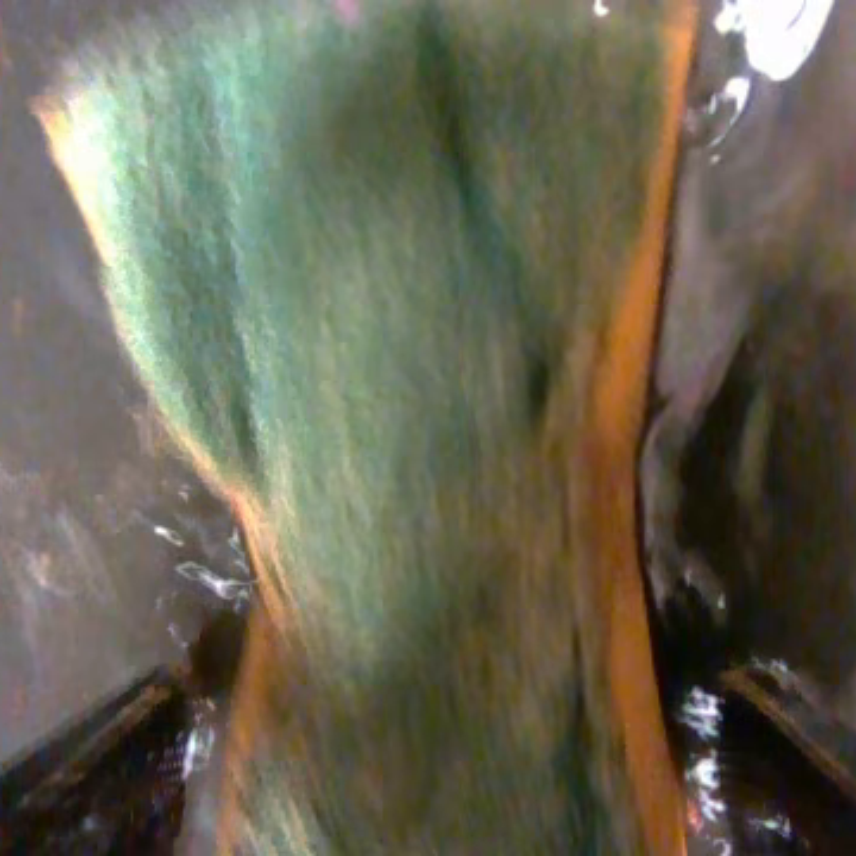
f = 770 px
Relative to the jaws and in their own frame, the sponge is 0.01 m left, 0.06 m up and 0.01 m forward.
